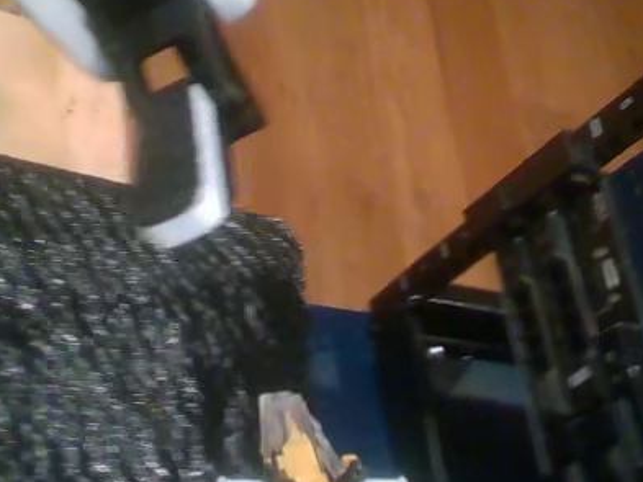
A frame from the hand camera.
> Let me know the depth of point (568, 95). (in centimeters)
258.8 cm or so.
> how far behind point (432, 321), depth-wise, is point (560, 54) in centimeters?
The gap is 200.6 cm.
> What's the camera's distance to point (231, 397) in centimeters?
Close to 52.8 cm.
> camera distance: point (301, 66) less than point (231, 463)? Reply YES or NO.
NO
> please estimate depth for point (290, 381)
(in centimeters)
55.4 cm, roughly.
